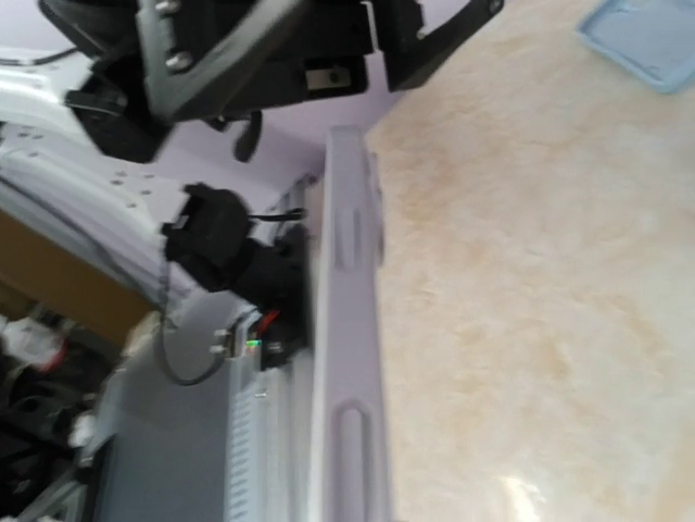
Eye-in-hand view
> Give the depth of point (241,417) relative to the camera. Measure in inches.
About 20.9 in from the camera.
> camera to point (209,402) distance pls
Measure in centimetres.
About 60.1 cm from the camera.
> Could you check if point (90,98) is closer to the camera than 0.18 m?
No
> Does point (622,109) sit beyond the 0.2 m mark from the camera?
Yes
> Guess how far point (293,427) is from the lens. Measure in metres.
About 0.461 m from the camera.
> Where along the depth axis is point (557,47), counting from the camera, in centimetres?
About 47.5 cm from the camera.
